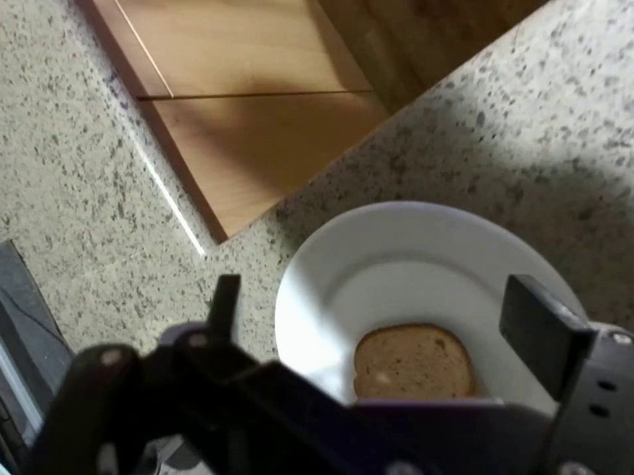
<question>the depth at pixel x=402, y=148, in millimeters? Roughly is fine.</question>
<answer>Pixel x=402, y=148 is at a depth of 331 millimeters.</answer>
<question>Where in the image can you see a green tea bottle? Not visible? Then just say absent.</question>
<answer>absent</answer>
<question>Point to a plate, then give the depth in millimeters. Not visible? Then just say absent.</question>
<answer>x=414, y=231, 323 millimeters</answer>
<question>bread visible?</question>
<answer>yes</answer>
